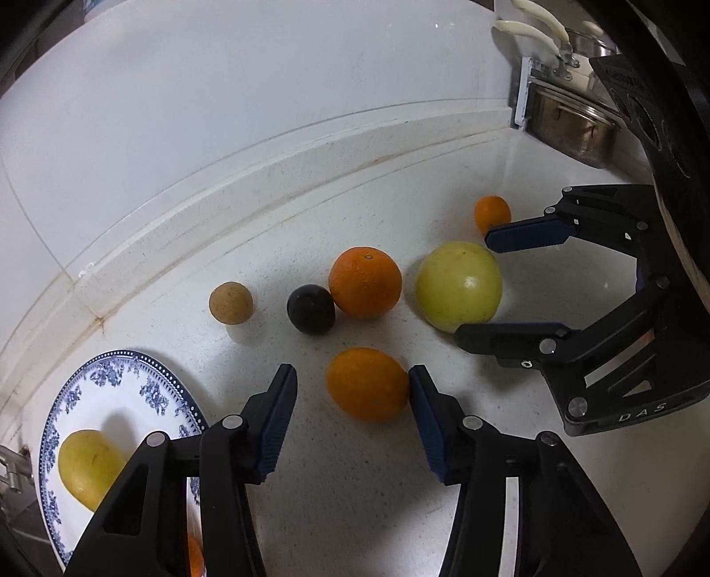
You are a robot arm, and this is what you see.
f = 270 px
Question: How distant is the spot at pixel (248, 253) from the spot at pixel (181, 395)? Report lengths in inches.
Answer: 4.9 in

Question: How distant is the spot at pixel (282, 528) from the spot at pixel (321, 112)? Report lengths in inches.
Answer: 12.3 in

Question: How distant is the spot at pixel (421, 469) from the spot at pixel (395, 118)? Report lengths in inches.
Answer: 13.0 in

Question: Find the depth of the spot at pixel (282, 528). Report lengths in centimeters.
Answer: 8.9 cm

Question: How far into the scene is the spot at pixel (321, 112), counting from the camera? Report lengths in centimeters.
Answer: 21.7 cm

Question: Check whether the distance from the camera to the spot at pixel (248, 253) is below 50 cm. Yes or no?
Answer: yes

